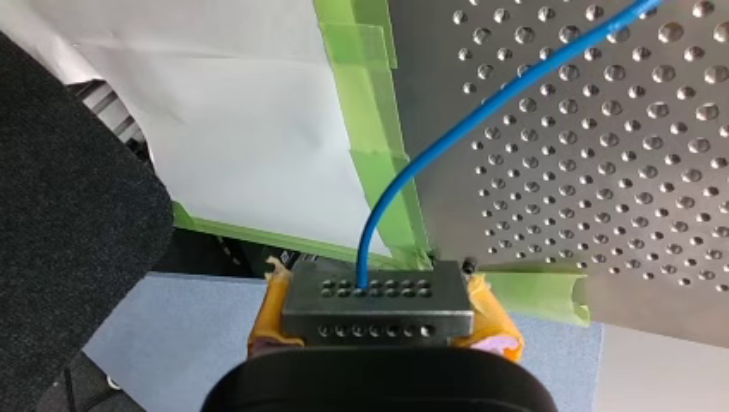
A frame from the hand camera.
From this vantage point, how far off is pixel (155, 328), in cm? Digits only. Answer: 60.5
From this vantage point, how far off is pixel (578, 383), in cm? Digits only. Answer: 48.5
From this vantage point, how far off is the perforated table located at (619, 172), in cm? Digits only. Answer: 28.1
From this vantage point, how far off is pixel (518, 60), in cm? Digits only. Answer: 25.5
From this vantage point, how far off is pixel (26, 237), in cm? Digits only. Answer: 44.8
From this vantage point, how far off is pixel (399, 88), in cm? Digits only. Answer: 29.9
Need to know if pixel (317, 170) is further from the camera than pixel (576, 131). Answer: Yes.
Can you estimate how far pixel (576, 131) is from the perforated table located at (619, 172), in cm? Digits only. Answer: 3.5
